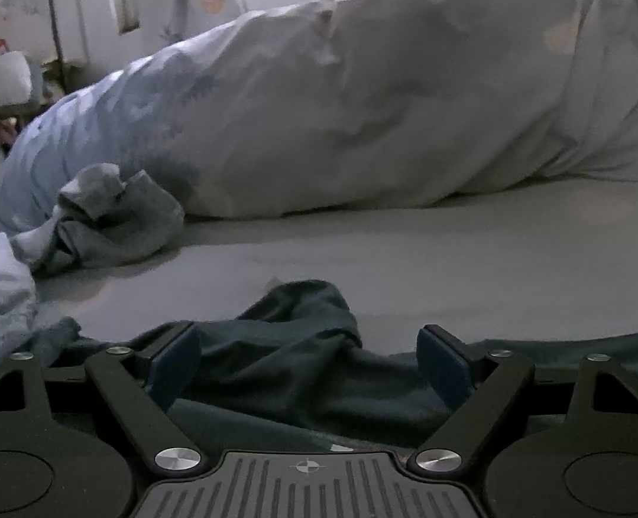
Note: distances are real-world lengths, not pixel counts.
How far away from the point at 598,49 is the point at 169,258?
658 mm

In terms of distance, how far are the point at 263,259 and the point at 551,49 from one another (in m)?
0.483

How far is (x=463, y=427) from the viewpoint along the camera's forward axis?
0.067 m

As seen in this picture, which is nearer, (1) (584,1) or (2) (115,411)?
(2) (115,411)

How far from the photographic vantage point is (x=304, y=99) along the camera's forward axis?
1.830 feet

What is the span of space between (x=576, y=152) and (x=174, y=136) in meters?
0.568

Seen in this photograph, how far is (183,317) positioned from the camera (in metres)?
0.392

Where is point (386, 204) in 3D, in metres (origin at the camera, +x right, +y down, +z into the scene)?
(0.084, -0.068, 0.549)

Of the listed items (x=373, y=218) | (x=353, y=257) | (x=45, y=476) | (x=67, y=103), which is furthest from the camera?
(x=67, y=103)

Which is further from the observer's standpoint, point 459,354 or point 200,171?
point 200,171

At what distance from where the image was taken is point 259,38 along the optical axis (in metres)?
0.601

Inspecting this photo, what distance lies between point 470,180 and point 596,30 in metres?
0.318

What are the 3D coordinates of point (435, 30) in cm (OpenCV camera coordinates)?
(16.0, -30.7, 53.1)

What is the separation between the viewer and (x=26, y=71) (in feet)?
3.069

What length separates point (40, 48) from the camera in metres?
1.315

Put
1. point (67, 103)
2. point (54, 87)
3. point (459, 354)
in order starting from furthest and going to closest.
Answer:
point (54, 87) → point (67, 103) → point (459, 354)

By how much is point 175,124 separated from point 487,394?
630 millimetres

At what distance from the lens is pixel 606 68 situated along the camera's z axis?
1.592ft

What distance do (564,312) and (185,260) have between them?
1.355 ft

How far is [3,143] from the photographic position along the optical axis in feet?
3.384

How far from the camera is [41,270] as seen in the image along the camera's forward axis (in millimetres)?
555

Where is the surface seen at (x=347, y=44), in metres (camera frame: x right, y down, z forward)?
(0.040, -0.291, 0.556)

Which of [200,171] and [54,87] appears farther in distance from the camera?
[54,87]
